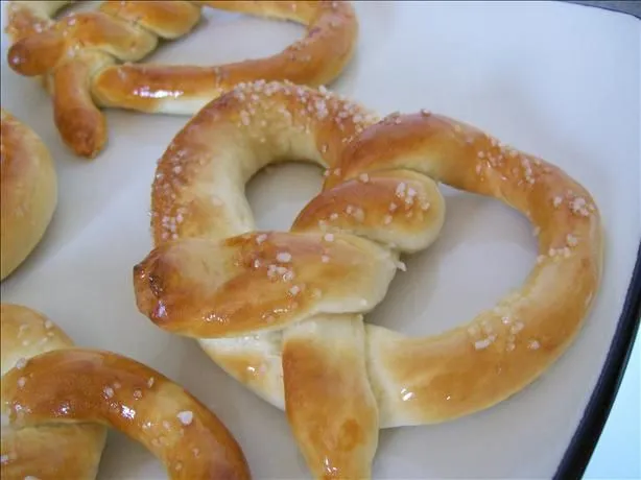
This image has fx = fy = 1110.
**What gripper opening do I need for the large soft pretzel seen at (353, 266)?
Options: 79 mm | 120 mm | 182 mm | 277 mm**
120 mm

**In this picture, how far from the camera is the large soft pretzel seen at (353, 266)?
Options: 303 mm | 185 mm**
303 mm

